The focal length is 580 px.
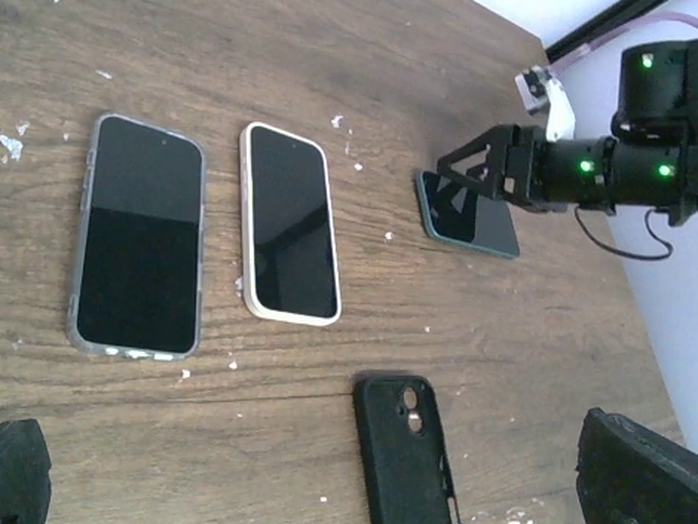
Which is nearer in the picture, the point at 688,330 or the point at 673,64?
the point at 673,64

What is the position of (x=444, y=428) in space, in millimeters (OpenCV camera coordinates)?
(74, 131, 469)

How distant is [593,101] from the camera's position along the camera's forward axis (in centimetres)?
93.0

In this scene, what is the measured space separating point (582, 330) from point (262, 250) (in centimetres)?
43.5

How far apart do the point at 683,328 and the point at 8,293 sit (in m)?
0.809

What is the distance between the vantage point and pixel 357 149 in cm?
52.1

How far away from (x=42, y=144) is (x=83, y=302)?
100mm

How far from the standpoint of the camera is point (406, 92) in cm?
60.8

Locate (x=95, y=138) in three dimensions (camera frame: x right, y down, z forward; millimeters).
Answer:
(-154, -75, 340)

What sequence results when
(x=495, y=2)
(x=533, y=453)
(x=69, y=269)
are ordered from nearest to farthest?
1. (x=69, y=269)
2. (x=533, y=453)
3. (x=495, y=2)

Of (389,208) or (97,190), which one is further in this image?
(389,208)

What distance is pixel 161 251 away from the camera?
1.126 ft

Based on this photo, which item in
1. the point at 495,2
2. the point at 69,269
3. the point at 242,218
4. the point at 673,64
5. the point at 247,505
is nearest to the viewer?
the point at 69,269

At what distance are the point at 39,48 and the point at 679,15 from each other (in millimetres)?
841

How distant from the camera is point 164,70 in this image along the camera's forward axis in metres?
0.405

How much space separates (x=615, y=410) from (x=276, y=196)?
468 millimetres

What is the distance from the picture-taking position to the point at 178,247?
35.2 cm

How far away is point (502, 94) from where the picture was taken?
0.764 m

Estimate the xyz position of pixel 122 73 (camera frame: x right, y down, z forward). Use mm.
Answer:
(-154, -128, 380)

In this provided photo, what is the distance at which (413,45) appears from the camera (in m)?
0.658

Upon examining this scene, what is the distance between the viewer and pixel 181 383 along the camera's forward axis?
334 mm

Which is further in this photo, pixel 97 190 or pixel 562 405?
pixel 562 405

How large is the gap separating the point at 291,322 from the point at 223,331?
0.055m
